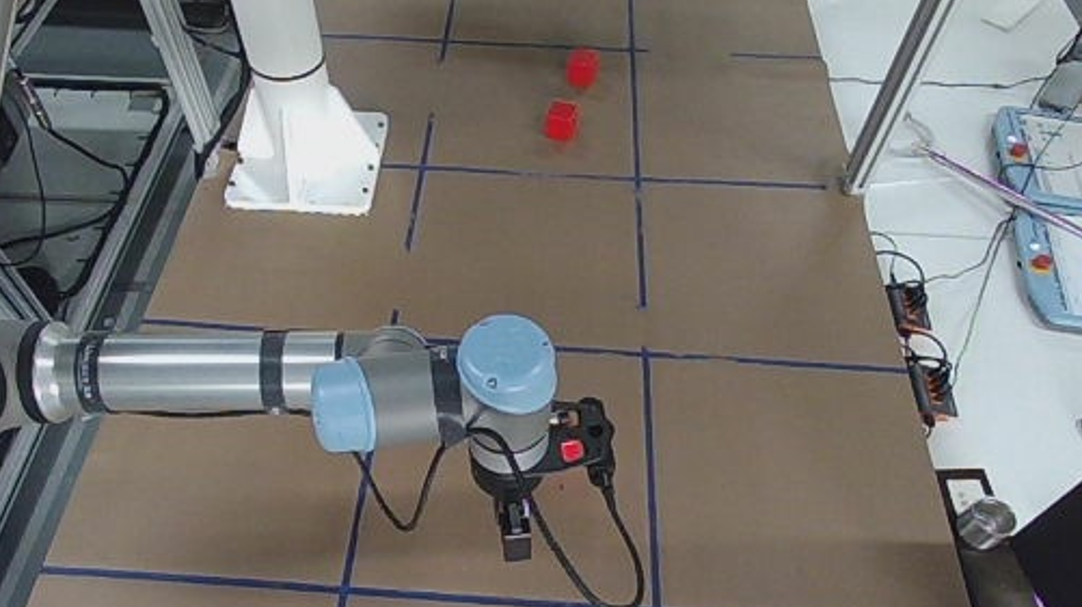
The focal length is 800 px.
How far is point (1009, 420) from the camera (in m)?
1.294
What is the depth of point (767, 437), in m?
1.155
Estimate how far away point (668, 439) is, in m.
1.150
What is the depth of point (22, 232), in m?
2.405
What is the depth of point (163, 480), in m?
1.114
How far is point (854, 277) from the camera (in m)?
1.328
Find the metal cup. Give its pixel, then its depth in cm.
(983, 523), 108.6 cm
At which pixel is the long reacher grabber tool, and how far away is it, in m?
(972, 173), 1.620 m
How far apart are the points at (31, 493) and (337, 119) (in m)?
1.309
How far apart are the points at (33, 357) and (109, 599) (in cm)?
44.5
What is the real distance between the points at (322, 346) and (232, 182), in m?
0.833
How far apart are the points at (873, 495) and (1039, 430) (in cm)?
40.2
